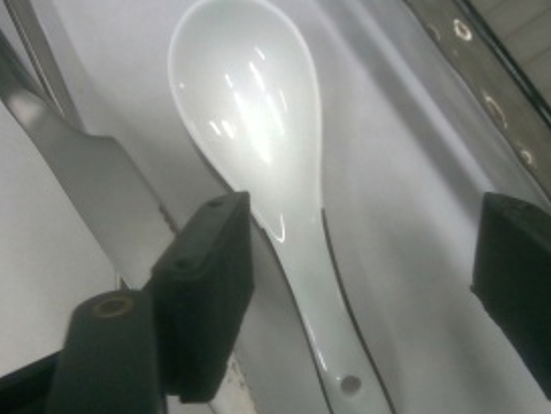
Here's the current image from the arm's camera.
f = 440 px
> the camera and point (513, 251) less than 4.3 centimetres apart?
no
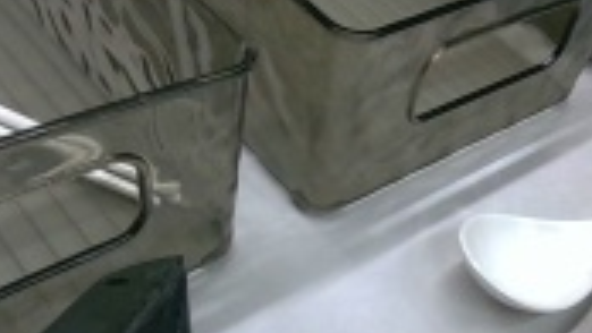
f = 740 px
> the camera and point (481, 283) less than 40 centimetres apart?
yes
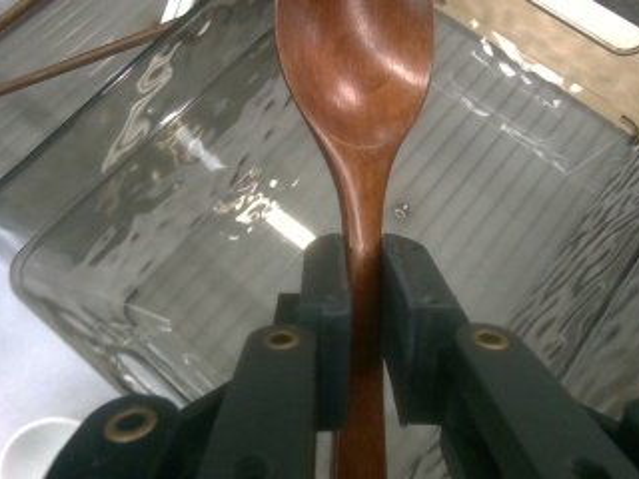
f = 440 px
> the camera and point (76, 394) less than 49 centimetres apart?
yes
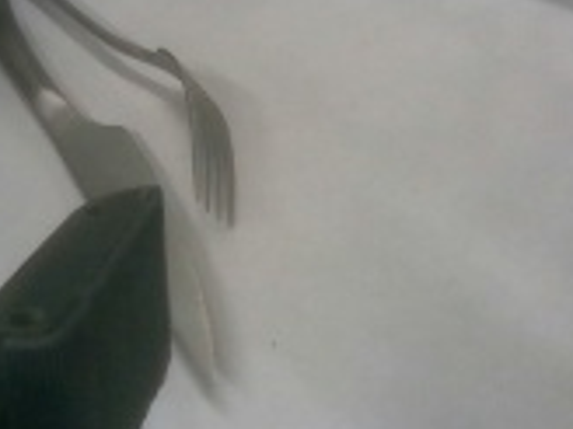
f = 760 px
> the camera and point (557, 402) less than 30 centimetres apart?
yes
